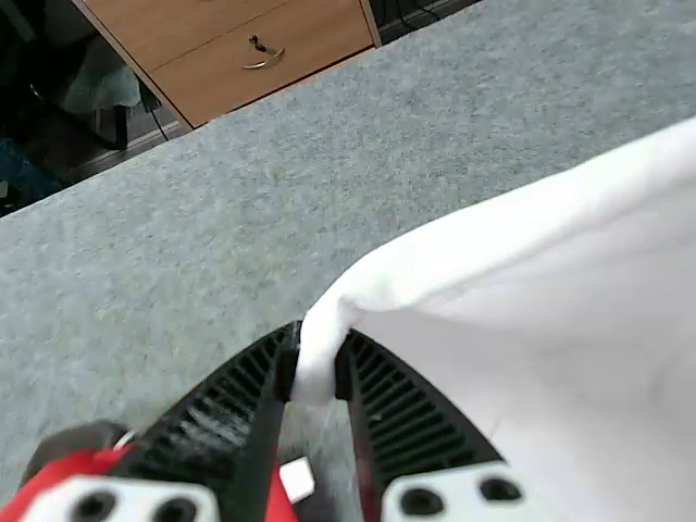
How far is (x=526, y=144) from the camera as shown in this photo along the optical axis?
13.08 inches

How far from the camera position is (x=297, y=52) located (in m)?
1.03

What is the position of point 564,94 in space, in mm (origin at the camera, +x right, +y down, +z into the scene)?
(157, -110, 339)

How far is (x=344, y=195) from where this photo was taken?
0.36 meters

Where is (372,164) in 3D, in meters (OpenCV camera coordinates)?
(0.028, -0.068, 0.368)

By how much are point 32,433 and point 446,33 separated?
452mm

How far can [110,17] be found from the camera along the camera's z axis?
35.83 inches

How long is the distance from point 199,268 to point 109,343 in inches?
3.65

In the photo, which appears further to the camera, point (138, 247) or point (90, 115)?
point (90, 115)

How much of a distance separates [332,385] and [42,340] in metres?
0.39

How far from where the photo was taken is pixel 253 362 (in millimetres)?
112

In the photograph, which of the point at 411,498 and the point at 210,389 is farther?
the point at 210,389

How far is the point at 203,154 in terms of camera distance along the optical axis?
44.6 cm

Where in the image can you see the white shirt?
(543, 326)

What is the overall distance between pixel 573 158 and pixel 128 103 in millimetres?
1629

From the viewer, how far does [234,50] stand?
100.5cm

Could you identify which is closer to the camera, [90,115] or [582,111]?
[582,111]

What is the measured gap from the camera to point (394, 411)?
0.10 metres
